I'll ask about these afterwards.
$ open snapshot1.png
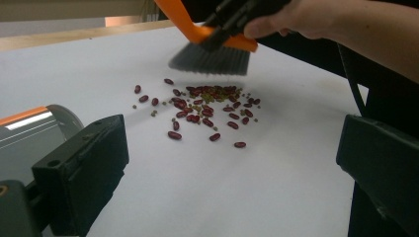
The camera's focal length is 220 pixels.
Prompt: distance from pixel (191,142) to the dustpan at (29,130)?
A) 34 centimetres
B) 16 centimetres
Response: B) 16 centimetres

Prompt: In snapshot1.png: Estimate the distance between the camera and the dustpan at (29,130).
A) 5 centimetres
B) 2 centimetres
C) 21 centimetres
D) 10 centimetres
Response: C) 21 centimetres

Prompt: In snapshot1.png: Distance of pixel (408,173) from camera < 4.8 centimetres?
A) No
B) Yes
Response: A) No

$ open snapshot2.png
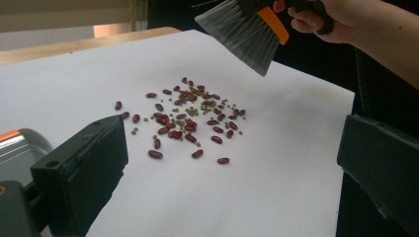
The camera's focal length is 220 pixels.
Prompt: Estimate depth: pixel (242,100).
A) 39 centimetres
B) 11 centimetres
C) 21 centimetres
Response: A) 39 centimetres

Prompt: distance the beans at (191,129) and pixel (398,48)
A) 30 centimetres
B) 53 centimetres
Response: A) 30 centimetres

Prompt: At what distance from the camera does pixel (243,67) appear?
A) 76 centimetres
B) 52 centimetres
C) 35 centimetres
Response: B) 52 centimetres

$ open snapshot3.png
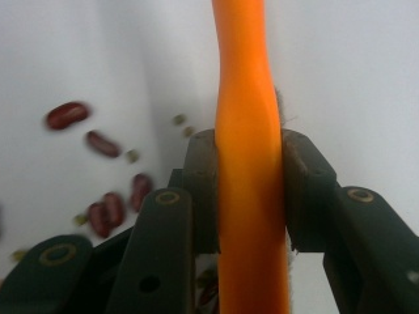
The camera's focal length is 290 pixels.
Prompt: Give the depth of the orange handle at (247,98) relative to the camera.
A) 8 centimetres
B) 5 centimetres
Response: A) 8 centimetres

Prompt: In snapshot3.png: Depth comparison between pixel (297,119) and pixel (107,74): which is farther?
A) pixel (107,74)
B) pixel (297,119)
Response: B) pixel (297,119)

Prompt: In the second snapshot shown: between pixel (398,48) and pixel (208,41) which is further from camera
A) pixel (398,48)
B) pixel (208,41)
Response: B) pixel (208,41)

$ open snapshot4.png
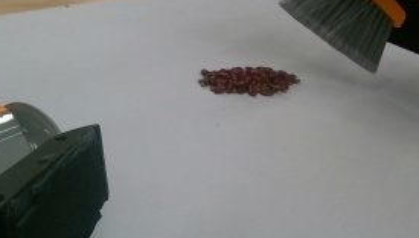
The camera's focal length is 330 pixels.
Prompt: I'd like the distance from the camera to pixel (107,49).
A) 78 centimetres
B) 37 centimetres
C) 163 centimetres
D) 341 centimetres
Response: B) 37 centimetres

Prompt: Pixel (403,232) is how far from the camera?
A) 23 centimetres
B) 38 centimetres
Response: A) 23 centimetres

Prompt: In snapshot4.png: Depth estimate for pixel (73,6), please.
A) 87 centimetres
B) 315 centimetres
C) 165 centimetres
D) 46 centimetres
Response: D) 46 centimetres

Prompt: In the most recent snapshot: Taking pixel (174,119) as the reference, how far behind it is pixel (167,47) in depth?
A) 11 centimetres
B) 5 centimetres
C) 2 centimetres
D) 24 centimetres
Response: A) 11 centimetres

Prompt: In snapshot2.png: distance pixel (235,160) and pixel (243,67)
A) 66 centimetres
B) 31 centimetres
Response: B) 31 centimetres

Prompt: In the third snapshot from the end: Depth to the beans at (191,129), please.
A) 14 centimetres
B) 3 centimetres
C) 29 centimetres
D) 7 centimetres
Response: C) 29 centimetres

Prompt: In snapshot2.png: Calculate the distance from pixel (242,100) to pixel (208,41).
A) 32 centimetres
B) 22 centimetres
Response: A) 32 centimetres

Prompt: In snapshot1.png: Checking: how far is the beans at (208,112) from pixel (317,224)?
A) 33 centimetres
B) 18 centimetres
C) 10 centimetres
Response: B) 18 centimetres

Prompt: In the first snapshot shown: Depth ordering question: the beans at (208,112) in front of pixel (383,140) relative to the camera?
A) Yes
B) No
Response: B) No

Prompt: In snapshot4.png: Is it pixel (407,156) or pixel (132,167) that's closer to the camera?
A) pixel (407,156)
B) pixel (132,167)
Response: B) pixel (132,167)

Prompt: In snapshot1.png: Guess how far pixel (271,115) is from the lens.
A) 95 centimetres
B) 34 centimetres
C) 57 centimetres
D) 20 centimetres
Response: B) 34 centimetres

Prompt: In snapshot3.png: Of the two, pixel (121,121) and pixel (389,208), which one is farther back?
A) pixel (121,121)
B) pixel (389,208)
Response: A) pixel (121,121)

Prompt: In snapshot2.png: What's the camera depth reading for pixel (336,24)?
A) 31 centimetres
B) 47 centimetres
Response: A) 31 centimetres

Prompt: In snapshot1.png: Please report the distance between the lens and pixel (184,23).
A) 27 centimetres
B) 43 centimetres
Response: A) 27 centimetres

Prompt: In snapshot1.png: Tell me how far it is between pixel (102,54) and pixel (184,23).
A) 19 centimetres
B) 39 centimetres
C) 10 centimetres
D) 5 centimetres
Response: A) 19 centimetres

